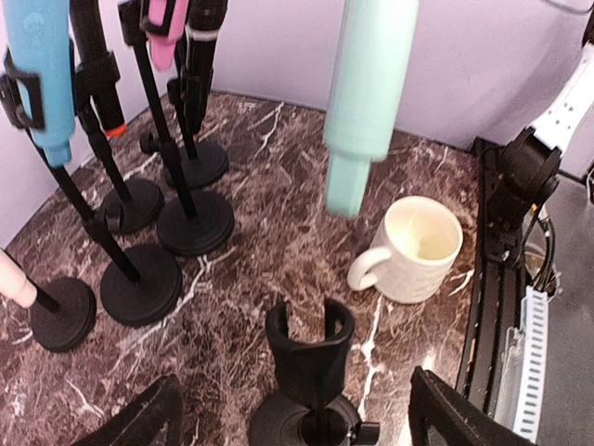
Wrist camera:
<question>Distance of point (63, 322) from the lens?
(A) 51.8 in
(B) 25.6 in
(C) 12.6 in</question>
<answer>(C) 12.6 in</answer>
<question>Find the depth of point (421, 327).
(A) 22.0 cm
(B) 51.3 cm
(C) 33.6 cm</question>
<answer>(C) 33.6 cm</answer>
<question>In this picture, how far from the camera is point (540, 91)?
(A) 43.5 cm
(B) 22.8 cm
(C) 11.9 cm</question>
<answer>(A) 43.5 cm</answer>
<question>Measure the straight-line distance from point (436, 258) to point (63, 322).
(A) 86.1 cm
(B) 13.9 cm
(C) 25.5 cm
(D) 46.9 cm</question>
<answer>(D) 46.9 cm</answer>
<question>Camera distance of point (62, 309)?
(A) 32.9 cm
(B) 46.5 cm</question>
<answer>(A) 32.9 cm</answer>
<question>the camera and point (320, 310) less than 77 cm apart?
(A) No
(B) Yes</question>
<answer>(B) Yes</answer>
